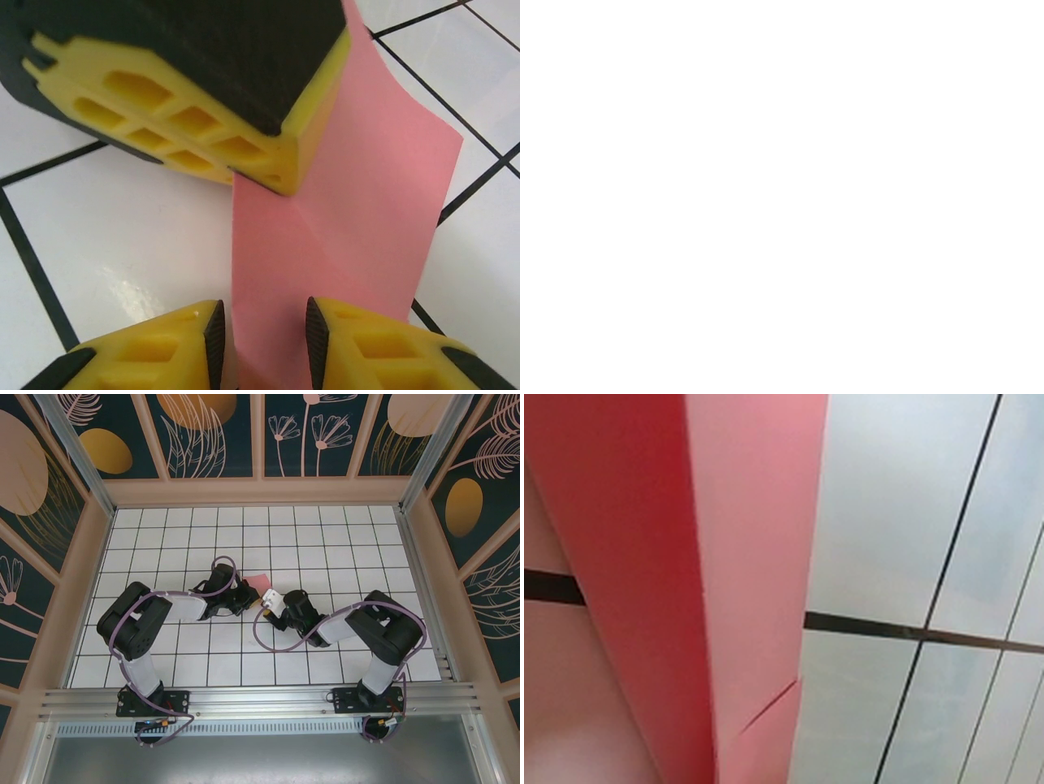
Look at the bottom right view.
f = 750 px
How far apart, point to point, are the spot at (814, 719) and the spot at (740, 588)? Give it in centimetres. 7 cm
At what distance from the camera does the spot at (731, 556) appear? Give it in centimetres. 12 cm
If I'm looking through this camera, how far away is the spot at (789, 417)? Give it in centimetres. 13 cm
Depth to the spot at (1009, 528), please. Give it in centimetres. 27 cm
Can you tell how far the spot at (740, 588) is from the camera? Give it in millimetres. 123 mm
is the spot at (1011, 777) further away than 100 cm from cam no
